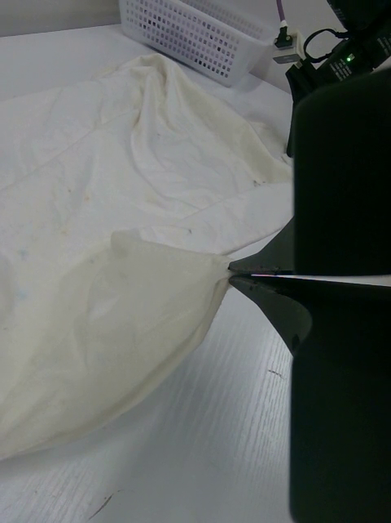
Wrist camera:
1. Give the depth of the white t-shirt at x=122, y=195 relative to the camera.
329 mm
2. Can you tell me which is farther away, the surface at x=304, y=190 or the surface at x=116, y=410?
the surface at x=116, y=410
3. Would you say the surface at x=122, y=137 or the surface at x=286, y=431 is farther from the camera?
the surface at x=122, y=137
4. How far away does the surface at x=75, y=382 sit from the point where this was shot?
189 mm
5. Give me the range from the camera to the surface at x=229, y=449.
201 mm
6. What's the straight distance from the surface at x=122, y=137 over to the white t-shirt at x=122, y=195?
117 mm
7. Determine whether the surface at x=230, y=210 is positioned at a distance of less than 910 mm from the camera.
yes
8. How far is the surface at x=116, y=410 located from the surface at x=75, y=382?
29 mm
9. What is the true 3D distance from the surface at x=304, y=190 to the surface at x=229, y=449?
210 mm
